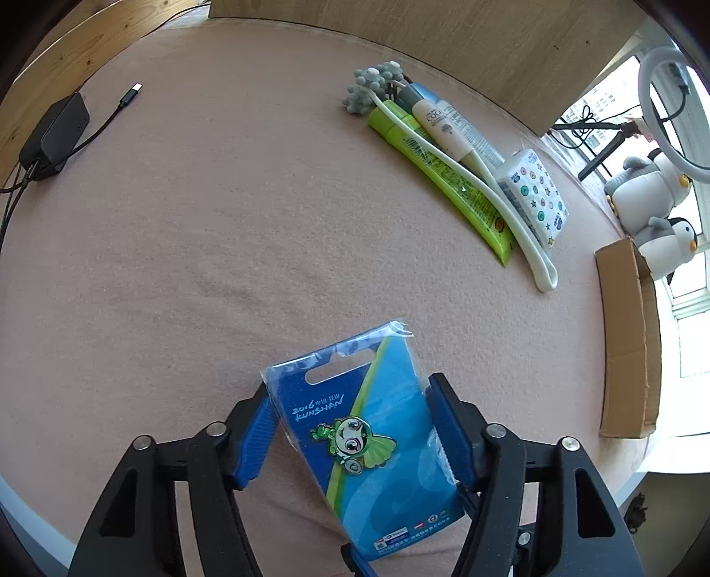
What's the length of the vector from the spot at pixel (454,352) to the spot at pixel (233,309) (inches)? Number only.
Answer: 4.9
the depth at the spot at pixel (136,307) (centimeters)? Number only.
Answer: 10.5
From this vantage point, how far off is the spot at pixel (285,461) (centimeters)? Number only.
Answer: 11.1
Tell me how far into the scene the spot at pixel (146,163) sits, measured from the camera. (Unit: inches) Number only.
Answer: 4.7
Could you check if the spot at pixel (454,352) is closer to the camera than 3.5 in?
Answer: no
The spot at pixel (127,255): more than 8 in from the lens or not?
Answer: no
